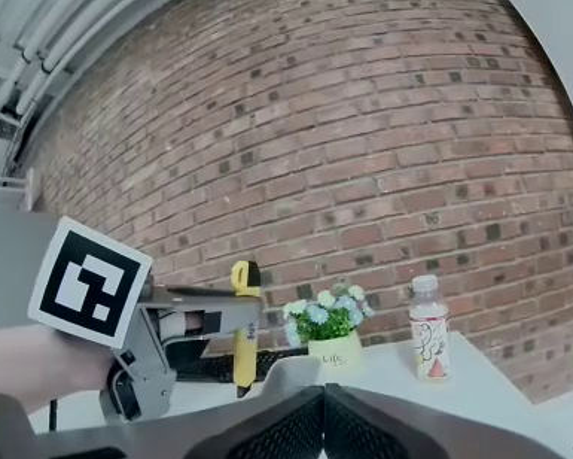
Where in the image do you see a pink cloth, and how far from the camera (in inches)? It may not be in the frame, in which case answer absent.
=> absent
Pixel [474, 201] from the brick wall at [340, 115], distance? Roughly is fine. It may not be in the frame, in which case answer absent.
=> approximately 17 in
